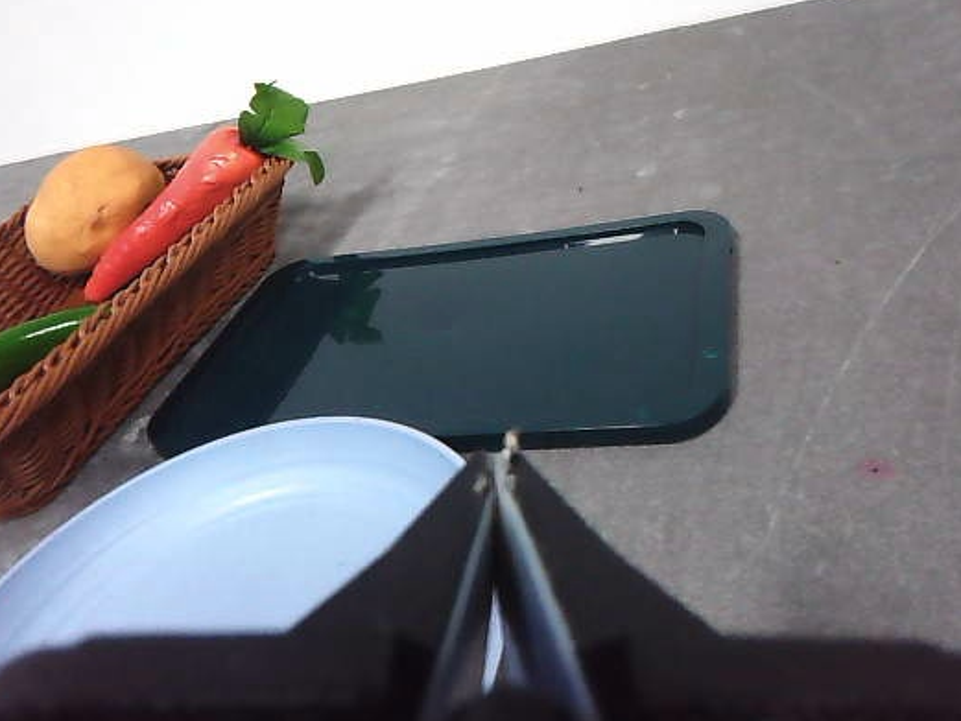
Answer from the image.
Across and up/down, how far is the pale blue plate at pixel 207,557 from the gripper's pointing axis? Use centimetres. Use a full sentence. The in-plane displacement from the gripper axis to the pale blue plate at pixel 207,557 amounts to 10.7 centimetres left and 12.3 centimetres down.
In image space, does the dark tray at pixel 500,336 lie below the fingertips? No.
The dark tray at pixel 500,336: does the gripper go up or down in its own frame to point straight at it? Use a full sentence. For pointing at the dark tray at pixel 500,336, the required vertical shift in the tool frame is down.
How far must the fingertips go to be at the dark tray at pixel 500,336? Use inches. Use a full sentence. The dark tray at pixel 500,336 sits 10.2 inches from the gripper's fingertips.
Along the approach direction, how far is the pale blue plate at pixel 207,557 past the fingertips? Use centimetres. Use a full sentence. Along the tool axis, the pale blue plate at pixel 207,557 sits beyond the tool tip by 14.9 centimetres.
